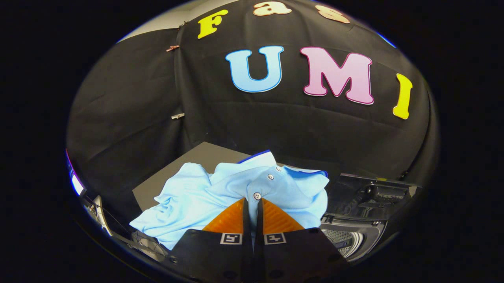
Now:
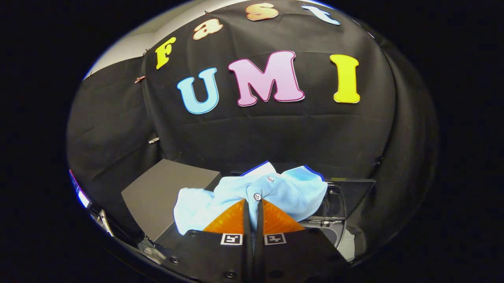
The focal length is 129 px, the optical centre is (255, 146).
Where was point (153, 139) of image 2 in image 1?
[177, 115]
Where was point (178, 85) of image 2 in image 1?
[228, 57]
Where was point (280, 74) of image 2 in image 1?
[357, 75]
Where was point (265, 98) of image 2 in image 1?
[337, 93]
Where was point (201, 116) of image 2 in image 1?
[251, 95]
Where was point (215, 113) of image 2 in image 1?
[271, 95]
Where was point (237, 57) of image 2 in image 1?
[311, 43]
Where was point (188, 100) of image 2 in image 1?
[239, 75]
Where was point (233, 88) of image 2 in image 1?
[301, 73]
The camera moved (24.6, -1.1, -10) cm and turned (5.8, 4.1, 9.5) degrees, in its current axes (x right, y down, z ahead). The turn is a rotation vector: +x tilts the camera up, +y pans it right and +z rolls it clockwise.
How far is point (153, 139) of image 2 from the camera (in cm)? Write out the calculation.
Same point in image 1: (177, 115)
Lens distortion: too large to triangulate
Depth by eye ≈ 91.6 cm
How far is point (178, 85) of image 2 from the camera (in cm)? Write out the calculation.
Same point in image 1: (228, 57)
Lens distortion: too large to triangulate
Depth by eye ≈ 68.6 cm
